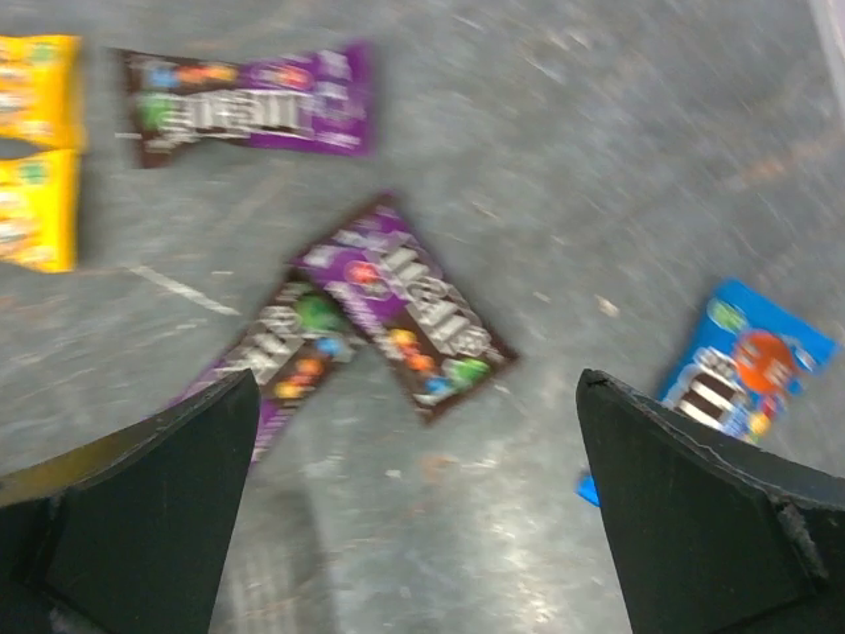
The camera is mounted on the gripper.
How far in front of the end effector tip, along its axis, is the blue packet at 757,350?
9 cm
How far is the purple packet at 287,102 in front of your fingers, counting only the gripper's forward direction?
19 cm
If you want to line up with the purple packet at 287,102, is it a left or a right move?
left
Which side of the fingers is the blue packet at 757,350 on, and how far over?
right 17 cm
